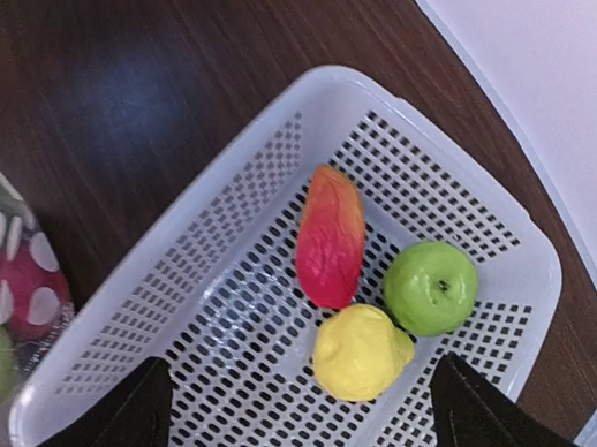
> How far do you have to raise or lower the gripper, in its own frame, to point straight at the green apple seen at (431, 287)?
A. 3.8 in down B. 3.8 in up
A
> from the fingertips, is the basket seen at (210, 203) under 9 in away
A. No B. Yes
B
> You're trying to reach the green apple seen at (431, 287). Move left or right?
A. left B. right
B
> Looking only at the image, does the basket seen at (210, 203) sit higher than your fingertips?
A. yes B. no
A
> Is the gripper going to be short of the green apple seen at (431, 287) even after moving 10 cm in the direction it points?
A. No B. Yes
B
